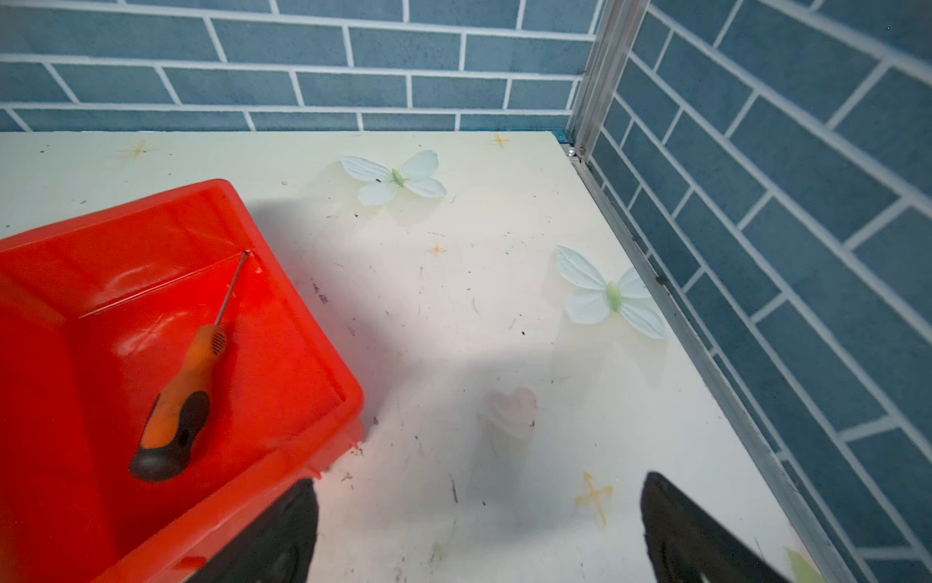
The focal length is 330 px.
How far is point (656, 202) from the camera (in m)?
0.37
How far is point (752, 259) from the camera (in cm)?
27.5
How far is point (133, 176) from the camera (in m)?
0.31
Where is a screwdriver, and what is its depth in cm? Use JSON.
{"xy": [179, 414], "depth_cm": 16.4}
